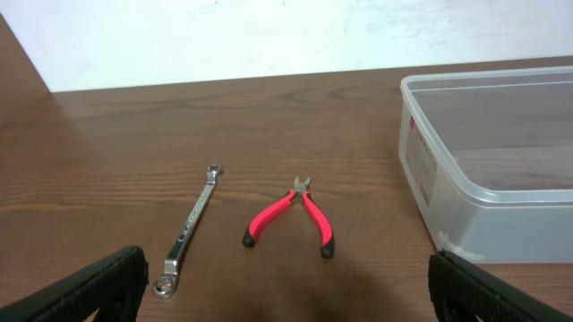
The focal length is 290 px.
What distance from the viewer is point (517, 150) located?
1.193 ft

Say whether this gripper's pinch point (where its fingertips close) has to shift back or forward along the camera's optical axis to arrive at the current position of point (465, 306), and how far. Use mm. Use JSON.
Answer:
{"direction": "back", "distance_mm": 18}

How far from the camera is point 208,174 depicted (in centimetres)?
36.2

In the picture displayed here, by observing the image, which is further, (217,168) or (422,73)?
(422,73)

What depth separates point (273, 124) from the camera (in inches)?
17.98

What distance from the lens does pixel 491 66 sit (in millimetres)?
569

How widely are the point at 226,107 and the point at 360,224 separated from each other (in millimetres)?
326

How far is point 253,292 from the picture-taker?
0.820 feet

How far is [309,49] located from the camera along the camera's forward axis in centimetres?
57.1

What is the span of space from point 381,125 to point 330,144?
89 mm

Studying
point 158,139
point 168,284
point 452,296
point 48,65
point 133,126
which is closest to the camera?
point 452,296

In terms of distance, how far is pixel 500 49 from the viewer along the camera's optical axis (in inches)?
22.69

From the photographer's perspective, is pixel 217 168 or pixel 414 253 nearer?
pixel 414 253

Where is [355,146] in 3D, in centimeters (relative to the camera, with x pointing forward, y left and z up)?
(39.9, -9.3, 2.1)

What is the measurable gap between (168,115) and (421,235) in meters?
0.43

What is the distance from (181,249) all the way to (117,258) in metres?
0.21

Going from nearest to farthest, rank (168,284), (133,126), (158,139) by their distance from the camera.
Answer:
(168,284) < (158,139) < (133,126)

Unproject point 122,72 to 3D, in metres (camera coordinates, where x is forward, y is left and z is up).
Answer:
(0.600, 0.346, 0.185)

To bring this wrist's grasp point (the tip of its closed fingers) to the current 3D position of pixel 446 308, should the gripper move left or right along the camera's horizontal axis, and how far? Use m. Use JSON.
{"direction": "right", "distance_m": 0.048}

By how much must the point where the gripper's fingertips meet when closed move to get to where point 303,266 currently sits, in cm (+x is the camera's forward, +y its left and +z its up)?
(17.0, -1.5, -6.2)

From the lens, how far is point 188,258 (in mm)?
280

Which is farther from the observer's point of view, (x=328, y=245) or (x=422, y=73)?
(x=422, y=73)

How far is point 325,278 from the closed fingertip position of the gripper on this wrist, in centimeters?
17.8

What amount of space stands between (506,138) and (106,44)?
69.3 centimetres

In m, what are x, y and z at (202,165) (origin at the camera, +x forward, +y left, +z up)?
(0.391, 0.115, -0.004)

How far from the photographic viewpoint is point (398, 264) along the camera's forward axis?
0.852ft

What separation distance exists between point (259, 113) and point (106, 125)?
0.873 feet
